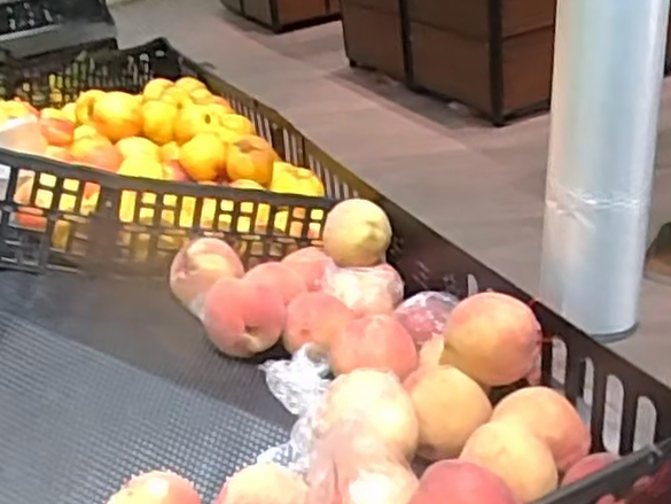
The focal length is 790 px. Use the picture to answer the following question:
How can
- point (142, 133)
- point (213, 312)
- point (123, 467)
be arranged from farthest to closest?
point (142, 133) > point (213, 312) > point (123, 467)

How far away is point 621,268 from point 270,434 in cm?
32.4

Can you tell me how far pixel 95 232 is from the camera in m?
0.788

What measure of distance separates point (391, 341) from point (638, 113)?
0.279 meters

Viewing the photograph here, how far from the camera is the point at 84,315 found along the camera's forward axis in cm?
72.4

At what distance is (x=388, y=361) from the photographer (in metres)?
0.687

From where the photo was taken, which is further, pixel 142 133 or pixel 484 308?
pixel 142 133

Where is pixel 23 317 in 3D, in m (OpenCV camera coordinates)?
(-0.282, 0.059, 0.703)

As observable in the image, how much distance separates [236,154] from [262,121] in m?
0.199

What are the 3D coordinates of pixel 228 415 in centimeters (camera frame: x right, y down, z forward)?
(-8.8, 13.4, 64.9)

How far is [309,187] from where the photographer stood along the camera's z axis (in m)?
1.004

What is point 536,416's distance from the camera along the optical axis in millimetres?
617

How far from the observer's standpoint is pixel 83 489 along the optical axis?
60.7 cm

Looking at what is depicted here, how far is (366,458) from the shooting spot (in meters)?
0.552

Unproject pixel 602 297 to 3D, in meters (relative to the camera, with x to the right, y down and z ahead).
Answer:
(0.229, 0.039, 0.685)

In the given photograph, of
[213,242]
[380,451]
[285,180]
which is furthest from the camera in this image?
[285,180]

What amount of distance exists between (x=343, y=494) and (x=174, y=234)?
376 millimetres

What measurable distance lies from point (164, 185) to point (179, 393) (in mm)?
231

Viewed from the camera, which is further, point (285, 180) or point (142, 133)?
point (142, 133)

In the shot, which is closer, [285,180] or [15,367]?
[15,367]

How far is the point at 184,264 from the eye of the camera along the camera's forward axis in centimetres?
78.1

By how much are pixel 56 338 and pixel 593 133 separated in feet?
1.609

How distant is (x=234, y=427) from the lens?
643mm
